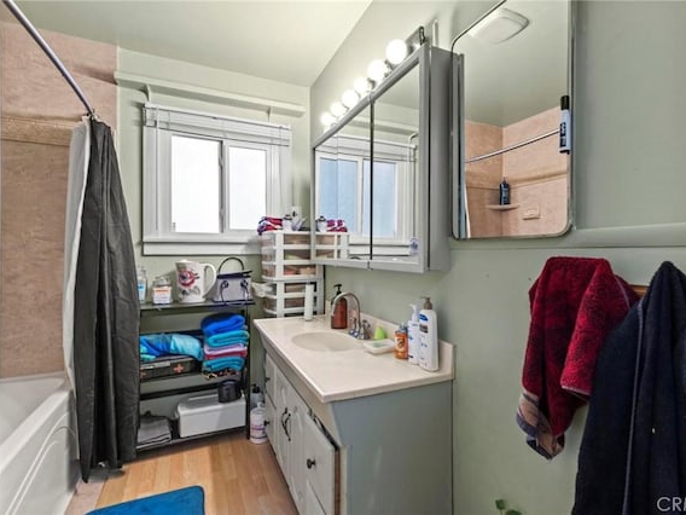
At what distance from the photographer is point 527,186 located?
3.18ft

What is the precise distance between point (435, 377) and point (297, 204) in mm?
1836

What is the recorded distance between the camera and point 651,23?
0.68 m

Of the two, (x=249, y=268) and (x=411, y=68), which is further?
(x=249, y=268)

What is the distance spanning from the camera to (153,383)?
2.33 metres

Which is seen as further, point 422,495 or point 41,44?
point 41,44

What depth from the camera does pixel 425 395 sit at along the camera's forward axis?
1190 mm

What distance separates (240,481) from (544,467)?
1556 mm

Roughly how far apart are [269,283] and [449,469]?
1.51 meters

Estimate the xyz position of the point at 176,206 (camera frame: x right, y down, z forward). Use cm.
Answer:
(-113, -35, 239)

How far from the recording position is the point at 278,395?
177 cm

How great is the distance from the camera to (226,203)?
8.21ft

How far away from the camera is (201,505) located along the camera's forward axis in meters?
1.66

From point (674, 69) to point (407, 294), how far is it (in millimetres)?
1063

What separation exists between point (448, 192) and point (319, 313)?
144 cm

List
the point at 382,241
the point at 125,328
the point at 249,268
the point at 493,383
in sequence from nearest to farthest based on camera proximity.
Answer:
the point at 493,383 < the point at 382,241 < the point at 125,328 < the point at 249,268

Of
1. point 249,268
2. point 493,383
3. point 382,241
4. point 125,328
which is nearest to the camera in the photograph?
point 493,383

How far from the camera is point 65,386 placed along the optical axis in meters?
1.80

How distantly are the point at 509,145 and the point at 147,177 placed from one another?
219cm

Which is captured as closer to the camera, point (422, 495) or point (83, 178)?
point (422, 495)

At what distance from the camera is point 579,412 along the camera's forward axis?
2.68ft

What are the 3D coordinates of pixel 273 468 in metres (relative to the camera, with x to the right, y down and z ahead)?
(-0.39, 1.18, 1.96)

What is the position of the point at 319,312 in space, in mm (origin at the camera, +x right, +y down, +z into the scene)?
(-161, 383, 2419)
